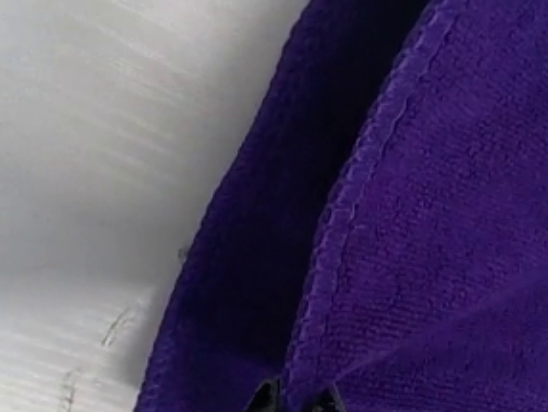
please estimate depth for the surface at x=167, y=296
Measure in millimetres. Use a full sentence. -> The z-distance from the camera to the surface at x=167, y=296 is 164 mm.
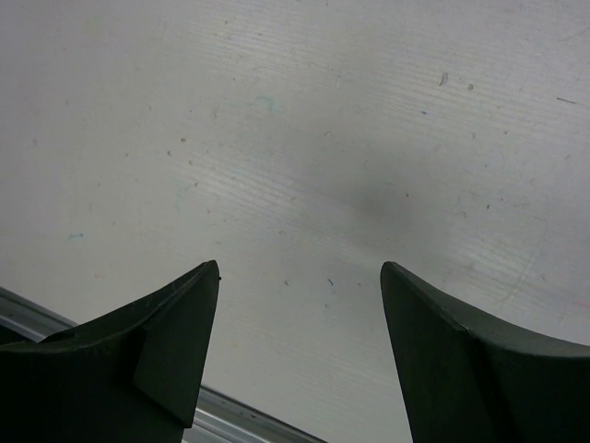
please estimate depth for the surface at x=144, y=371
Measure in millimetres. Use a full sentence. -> The z-distance from the camera to the surface at x=144, y=371 is 80 mm.
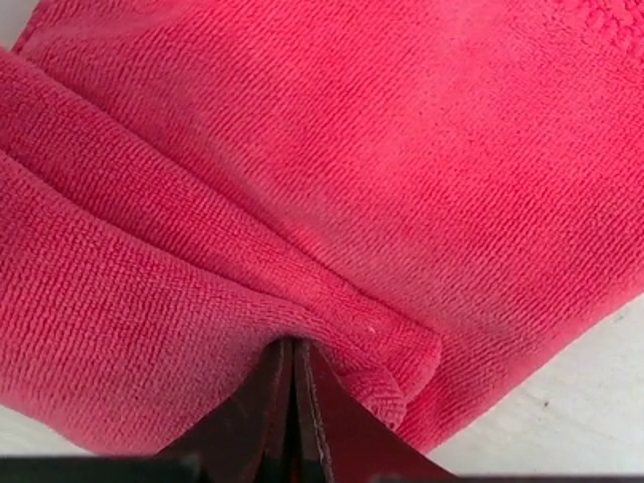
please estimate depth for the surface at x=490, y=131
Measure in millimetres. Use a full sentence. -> The z-distance from the camera to the surface at x=490, y=131 is 141 mm.
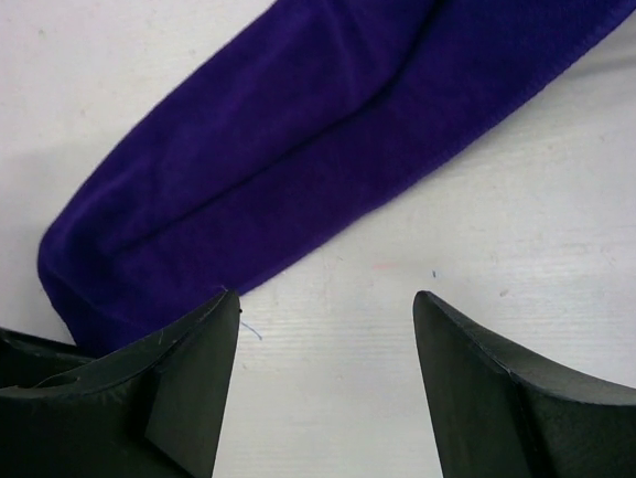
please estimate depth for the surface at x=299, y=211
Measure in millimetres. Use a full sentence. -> The z-distance from the camera to the surface at x=299, y=211 is 290 mm.
